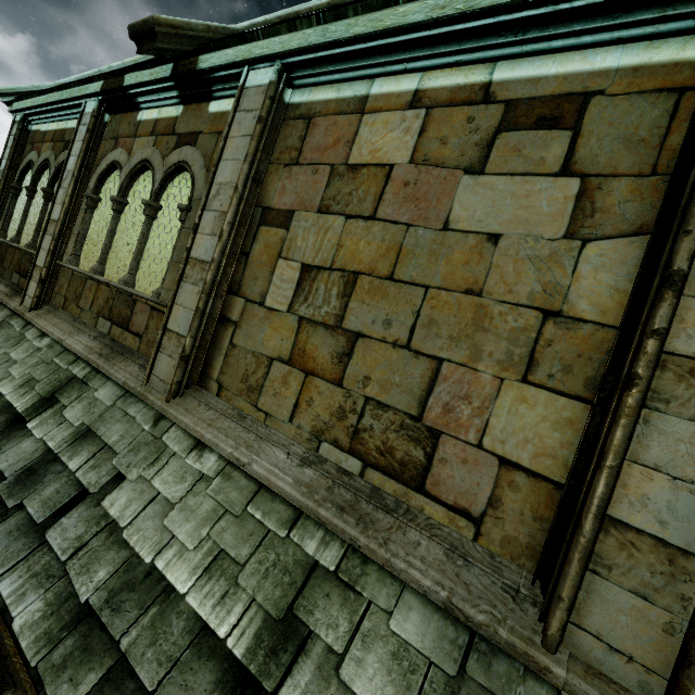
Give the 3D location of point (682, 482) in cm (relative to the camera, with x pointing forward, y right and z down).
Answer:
(174, 168, 68)

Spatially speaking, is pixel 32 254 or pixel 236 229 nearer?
pixel 236 229

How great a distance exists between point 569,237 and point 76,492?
4545 millimetres

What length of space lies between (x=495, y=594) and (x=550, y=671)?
1.27 feet

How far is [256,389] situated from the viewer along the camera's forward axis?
3426 millimetres

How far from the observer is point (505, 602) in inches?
81.7

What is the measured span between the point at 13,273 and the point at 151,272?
14.8 ft

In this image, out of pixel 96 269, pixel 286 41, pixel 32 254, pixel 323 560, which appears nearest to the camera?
pixel 323 560

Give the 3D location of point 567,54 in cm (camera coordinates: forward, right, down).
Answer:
(246, 156, -208)

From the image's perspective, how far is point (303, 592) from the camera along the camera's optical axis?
2293mm

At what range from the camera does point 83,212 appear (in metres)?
5.95

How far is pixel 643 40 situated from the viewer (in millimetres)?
2238

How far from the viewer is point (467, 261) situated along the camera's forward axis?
259cm

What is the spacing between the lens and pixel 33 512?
3082 millimetres

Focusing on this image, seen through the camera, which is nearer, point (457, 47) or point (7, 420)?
point (457, 47)

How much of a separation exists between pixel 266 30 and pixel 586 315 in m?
4.27

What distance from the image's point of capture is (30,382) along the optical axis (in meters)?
4.56

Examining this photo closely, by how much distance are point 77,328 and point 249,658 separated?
5.23 meters

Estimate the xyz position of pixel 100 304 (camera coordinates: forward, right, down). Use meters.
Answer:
(5.20, -3.70, -0.64)

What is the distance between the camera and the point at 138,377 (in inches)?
164

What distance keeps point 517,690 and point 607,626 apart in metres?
0.57

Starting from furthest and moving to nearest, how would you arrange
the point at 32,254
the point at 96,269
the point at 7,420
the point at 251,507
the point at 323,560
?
the point at 32,254
the point at 96,269
the point at 7,420
the point at 251,507
the point at 323,560

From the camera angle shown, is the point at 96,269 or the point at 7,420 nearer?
the point at 7,420
